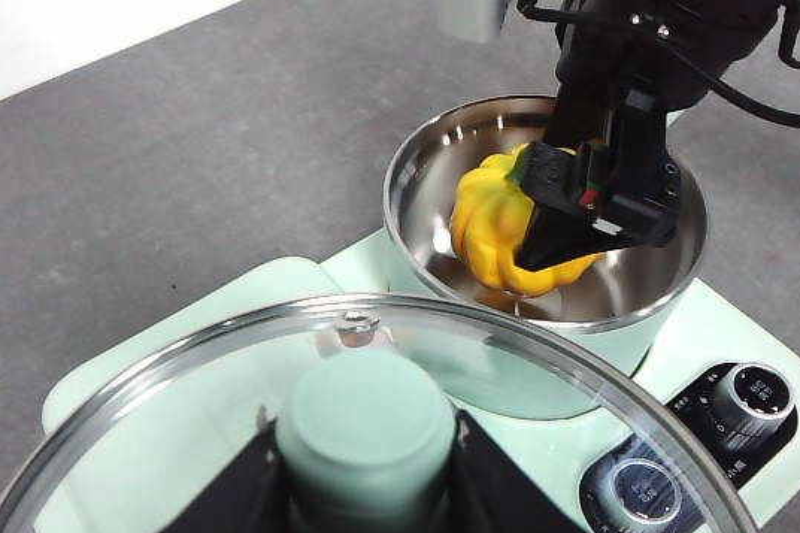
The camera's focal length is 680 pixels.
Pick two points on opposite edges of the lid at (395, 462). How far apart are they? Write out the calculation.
Physical size ≈ 14.7 cm
Endpoints: (30, 460), (715, 464)
Size in pixels = √((715 − 30)² + (464 − 460)²) = 685 px
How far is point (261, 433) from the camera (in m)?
0.112
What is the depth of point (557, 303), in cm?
37.5
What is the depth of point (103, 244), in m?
0.509
